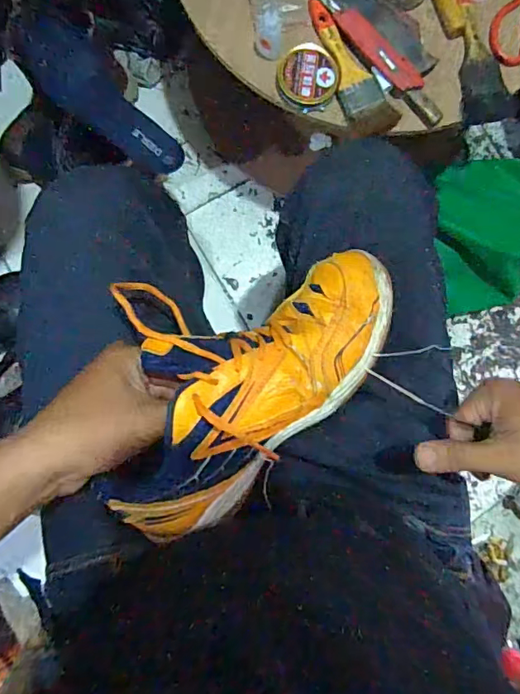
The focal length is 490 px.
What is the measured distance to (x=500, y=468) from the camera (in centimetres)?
33.7

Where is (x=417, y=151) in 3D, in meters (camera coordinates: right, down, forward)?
(0.186, -0.232, 0.550)

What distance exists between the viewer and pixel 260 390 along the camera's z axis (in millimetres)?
343

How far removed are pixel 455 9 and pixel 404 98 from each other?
0.131m

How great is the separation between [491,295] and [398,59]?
1.666 feet

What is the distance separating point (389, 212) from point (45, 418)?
0.454 meters

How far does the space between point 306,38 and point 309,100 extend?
8.1 cm

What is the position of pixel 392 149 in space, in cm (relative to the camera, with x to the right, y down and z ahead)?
(15.8, -23.7, 55.5)

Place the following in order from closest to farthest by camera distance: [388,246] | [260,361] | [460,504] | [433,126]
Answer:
[260,361] < [460,504] < [433,126] < [388,246]

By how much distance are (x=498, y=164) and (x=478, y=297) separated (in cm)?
25.4

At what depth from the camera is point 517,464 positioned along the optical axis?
334mm

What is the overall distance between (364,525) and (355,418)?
86 mm

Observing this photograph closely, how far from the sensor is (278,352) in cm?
35.4

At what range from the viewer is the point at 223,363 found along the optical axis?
343mm

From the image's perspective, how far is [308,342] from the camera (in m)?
0.350

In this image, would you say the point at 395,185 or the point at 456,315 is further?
the point at 456,315

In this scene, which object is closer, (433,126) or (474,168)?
(433,126)

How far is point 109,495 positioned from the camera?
14.66 inches

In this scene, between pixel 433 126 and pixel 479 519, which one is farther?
pixel 479 519

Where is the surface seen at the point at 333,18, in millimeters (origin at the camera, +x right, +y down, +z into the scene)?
(86, -387, 536)

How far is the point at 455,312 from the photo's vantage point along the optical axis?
886mm

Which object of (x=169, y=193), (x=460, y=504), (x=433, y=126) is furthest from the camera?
(x=169, y=193)

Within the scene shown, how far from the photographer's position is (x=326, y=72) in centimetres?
52.8
